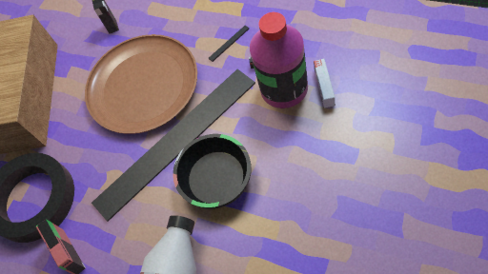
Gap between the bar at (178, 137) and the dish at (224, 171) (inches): 0.7 inches
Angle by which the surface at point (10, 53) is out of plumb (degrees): 90°
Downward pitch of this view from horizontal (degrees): 61°
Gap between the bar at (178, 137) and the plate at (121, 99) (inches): 0.3 inches
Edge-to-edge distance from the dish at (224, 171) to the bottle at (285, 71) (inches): 2.9 inches
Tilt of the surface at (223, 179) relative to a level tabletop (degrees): 0°
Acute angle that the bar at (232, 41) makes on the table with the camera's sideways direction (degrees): 45°
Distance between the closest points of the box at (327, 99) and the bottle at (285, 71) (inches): 0.5 inches
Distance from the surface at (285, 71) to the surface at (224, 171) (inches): 5.7 inches
